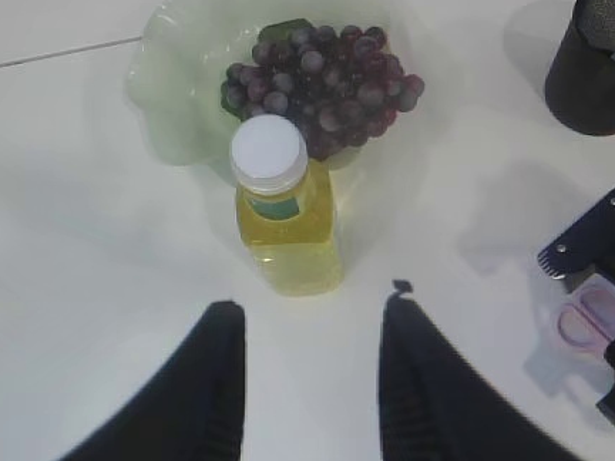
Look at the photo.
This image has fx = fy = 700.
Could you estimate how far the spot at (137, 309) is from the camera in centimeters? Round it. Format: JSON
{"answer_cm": 56}

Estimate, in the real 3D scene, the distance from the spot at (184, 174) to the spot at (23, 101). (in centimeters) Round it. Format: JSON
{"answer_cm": 18}

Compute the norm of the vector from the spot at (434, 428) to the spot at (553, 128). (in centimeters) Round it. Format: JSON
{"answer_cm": 53}

